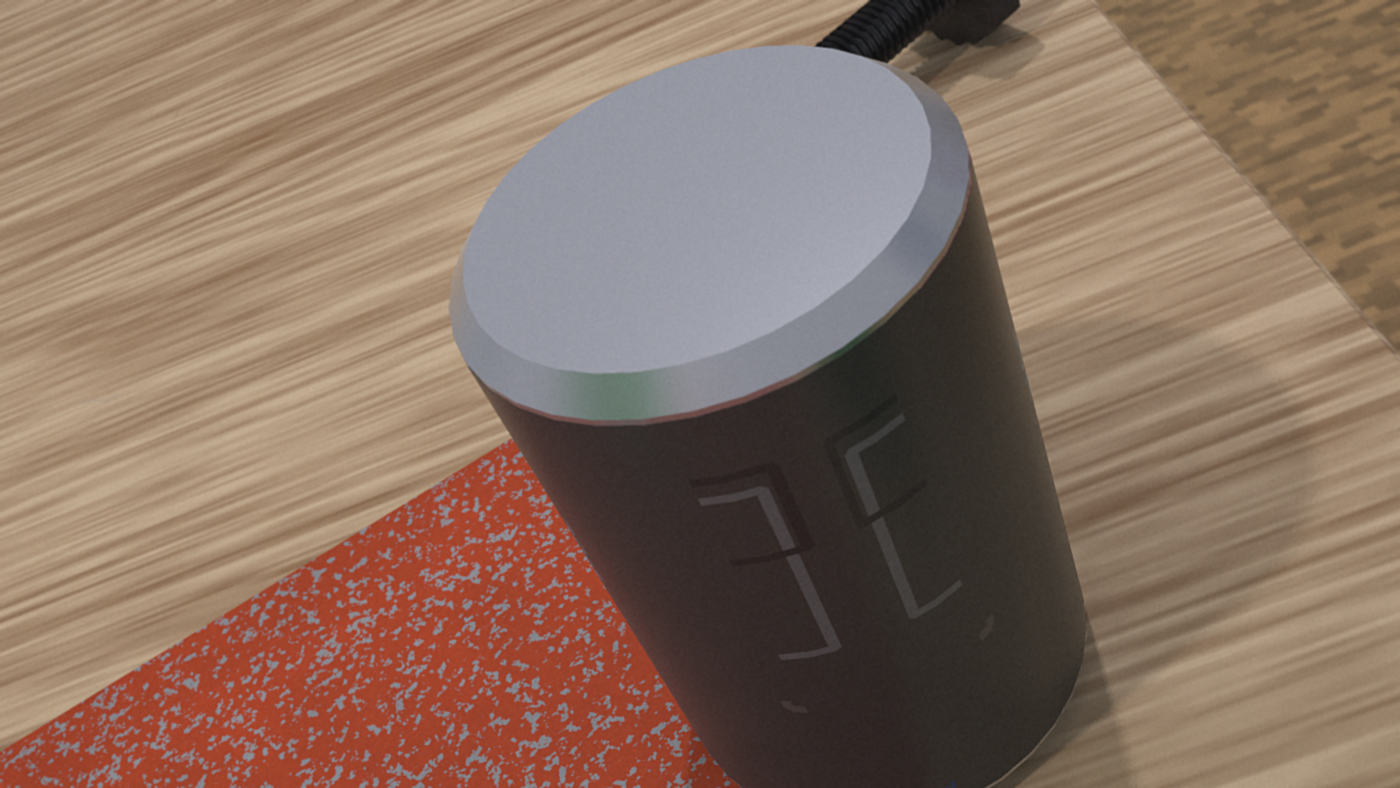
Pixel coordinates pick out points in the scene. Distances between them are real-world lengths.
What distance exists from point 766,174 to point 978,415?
0.140 ft

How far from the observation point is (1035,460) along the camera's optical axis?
0.218m

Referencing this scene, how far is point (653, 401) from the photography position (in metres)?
0.175

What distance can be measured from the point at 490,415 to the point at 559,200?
0.507 feet

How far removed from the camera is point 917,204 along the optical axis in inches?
7.08

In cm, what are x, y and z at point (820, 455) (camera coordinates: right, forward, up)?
(1.5, 18.1, -0.8)

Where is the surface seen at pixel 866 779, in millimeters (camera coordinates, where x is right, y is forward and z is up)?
(26, 231, -61)

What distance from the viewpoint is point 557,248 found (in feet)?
0.649

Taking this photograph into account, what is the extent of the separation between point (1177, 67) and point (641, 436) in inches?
52.18

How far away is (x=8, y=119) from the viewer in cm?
57.4

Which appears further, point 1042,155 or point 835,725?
point 1042,155

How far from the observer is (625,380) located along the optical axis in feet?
0.577

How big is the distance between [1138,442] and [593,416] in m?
0.145

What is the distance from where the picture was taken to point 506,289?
7.69 inches

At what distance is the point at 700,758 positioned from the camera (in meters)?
0.267

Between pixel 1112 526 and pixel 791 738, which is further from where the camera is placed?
pixel 1112 526

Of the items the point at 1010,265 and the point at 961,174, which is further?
the point at 1010,265
